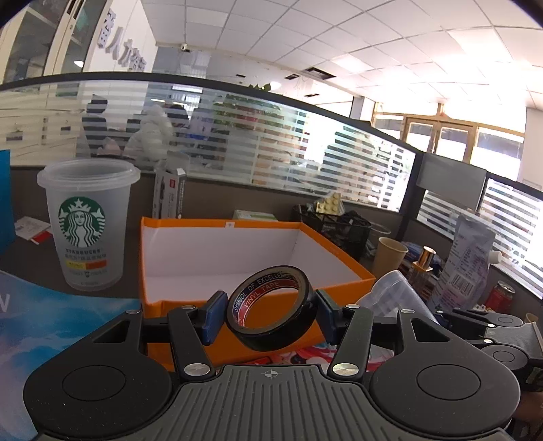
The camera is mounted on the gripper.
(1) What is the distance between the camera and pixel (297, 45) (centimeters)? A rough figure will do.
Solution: Estimated at 315 cm.
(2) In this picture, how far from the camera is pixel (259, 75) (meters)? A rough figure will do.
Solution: Estimated at 4.51 m.
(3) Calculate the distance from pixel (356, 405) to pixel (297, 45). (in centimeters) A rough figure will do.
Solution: Estimated: 433 cm.
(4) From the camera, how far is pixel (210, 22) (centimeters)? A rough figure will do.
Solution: 260 cm, roughly.
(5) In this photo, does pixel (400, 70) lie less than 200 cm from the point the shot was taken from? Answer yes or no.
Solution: no
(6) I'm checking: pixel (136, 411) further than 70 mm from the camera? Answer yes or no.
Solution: no
